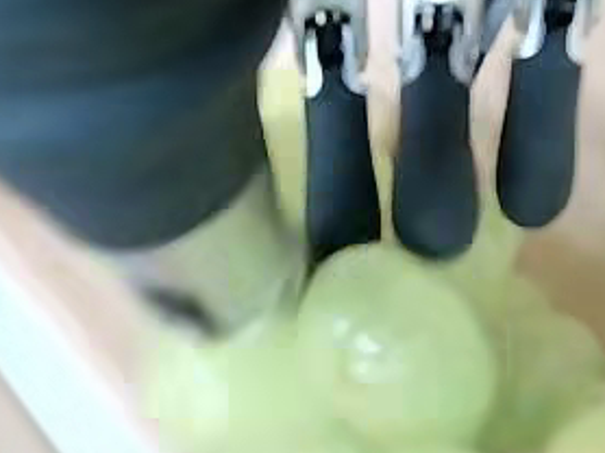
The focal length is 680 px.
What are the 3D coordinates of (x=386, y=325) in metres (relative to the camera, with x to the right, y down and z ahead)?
(0.013, 0.015, 0.105)

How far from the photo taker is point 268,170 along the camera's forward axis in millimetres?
92

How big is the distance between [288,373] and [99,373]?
0.227ft

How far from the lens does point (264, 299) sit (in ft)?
0.354

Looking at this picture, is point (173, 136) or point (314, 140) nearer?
point (173, 136)

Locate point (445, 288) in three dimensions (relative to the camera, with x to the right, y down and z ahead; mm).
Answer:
(23, 10, 110)

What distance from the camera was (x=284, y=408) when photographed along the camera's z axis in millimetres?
115

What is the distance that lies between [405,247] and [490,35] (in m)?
0.061

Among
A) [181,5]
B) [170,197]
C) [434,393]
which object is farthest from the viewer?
[434,393]

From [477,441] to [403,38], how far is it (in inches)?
2.74

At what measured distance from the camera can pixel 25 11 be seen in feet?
0.161

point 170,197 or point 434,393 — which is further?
point 434,393

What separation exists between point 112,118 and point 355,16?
0.241 feet

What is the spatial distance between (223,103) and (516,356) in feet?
0.246

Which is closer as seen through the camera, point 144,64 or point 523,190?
point 144,64

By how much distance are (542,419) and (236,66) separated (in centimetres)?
8.3

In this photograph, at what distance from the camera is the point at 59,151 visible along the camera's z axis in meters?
0.062

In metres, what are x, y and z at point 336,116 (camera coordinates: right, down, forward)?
(0.006, -0.020, 0.122)

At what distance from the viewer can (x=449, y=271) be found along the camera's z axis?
0.388 ft

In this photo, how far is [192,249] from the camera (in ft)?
0.290

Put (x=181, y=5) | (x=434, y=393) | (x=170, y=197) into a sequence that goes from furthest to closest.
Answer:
(x=434, y=393), (x=170, y=197), (x=181, y=5)

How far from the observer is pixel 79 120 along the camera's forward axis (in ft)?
0.196

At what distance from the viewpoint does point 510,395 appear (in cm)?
11.3
